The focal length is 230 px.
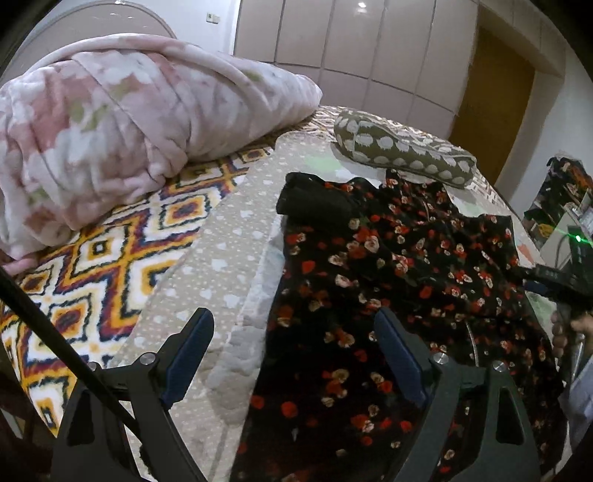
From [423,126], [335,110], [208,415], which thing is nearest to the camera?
[208,415]

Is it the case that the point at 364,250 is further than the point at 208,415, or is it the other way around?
the point at 364,250

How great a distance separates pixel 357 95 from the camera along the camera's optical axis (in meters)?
1.65

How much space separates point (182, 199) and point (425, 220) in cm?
41.1

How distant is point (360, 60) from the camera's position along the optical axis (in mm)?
1401

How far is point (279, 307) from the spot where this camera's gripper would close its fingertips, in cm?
6.5

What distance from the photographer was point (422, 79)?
134.8cm

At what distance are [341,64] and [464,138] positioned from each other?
1.78 meters

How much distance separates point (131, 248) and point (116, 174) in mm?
126

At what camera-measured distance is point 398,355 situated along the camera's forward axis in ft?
0.26

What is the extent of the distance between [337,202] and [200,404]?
234mm

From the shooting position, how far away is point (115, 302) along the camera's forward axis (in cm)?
18.9

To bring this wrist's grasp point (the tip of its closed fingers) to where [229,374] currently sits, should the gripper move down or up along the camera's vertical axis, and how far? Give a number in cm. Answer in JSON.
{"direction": "down", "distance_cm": 7.0}

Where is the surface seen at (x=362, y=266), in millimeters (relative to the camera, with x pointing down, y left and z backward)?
(18, -66, -215)

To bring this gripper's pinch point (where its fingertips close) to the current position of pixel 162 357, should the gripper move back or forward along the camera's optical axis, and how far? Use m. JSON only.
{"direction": "back", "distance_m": 0.064}

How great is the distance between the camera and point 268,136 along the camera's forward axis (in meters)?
0.58

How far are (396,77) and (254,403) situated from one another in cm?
224.0

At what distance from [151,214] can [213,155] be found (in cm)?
19.5

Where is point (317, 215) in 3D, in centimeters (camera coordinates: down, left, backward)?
(-3.4, -2.4, -23.6)

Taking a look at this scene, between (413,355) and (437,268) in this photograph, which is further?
(437,268)

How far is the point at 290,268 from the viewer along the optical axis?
0.22m

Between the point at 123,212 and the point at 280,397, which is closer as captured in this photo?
the point at 280,397

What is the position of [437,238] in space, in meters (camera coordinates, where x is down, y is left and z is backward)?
(-0.016, -0.226, -0.310)

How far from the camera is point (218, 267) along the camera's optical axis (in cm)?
23.9

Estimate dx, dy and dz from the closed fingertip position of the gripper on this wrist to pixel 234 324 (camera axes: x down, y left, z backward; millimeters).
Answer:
(36, 55, -67)

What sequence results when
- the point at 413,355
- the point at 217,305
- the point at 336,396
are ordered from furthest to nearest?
the point at 217,305
the point at 336,396
the point at 413,355

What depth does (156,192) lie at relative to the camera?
0.33m
